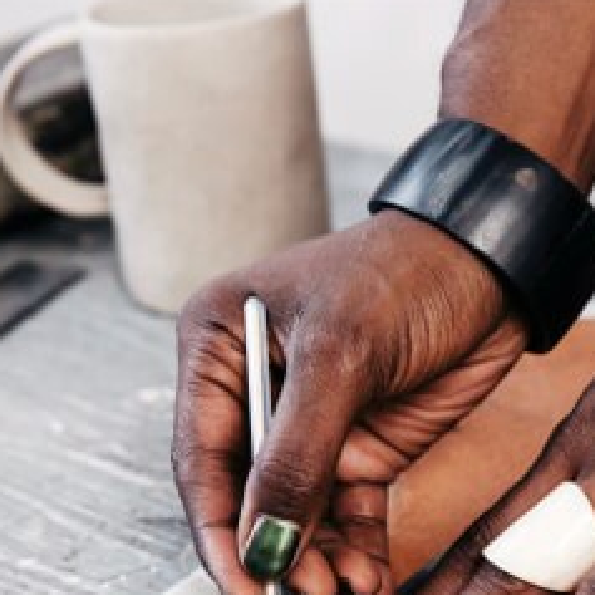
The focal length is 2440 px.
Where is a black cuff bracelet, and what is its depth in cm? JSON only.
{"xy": [505, 219], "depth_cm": 72.6}
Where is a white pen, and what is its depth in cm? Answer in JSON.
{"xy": [254, 443], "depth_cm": 68.7}
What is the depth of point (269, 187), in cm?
86.5
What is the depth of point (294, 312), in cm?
70.6
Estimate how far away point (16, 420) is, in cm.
82.3
